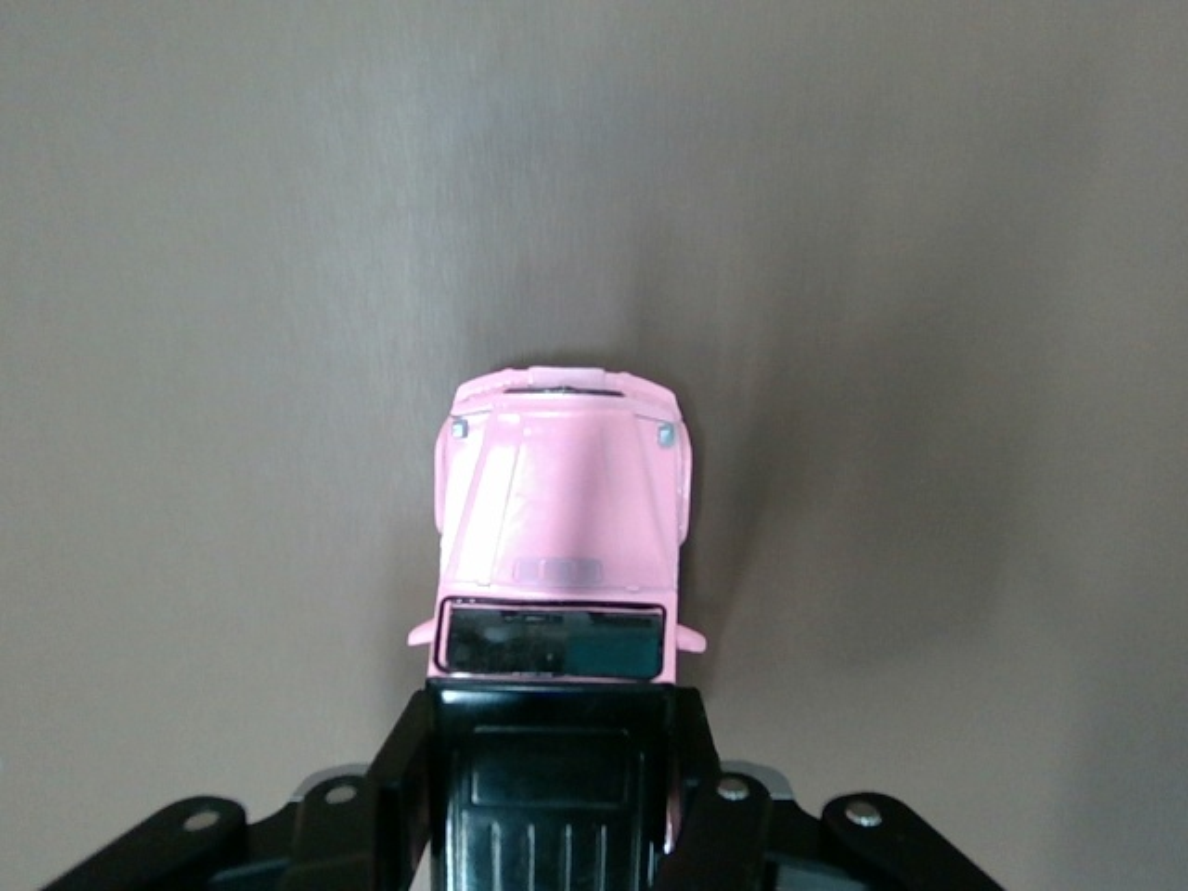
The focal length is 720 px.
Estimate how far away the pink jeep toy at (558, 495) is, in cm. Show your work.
True size ~ 5.8 cm
Edges: (556, 680), (561, 368)
Size in the image = sqrt((561 - 556)**2 + (680 - 368)**2) = 312 px
Distance = focal length * true size / size in the image = 720 * 5.8 / 312 = 13.4 cm
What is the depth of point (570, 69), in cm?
14.3
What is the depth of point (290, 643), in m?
0.17
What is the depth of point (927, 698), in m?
0.17
